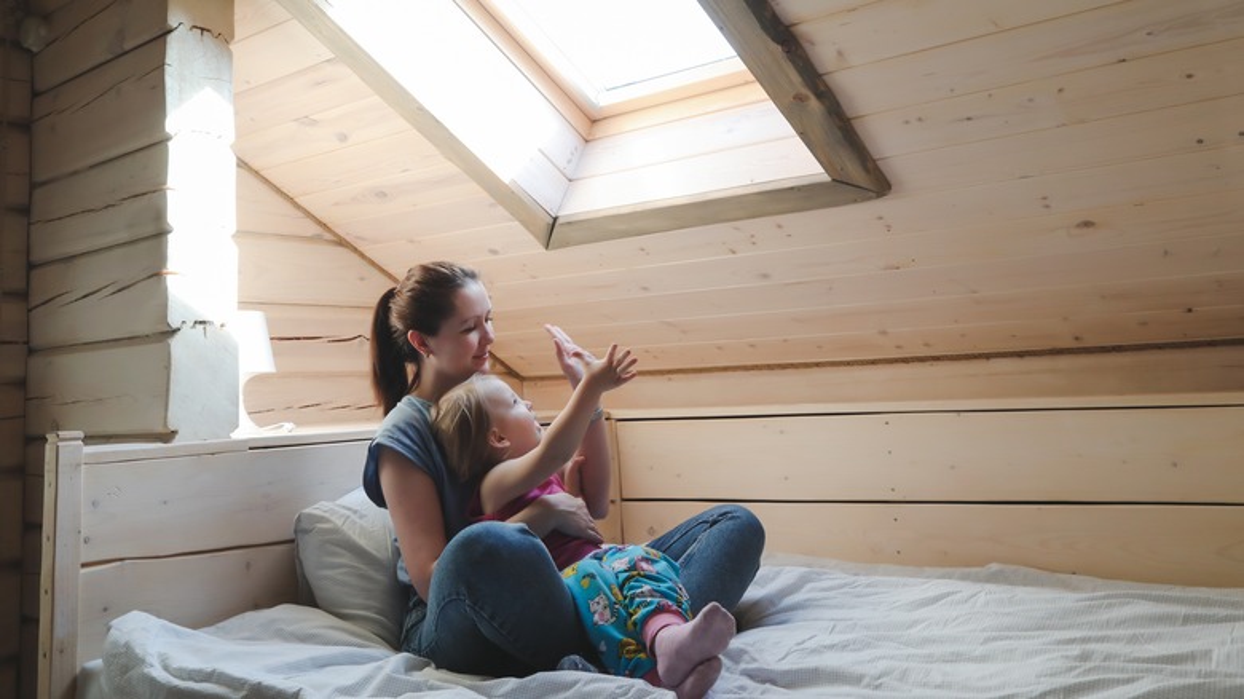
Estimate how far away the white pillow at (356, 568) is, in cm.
166.5
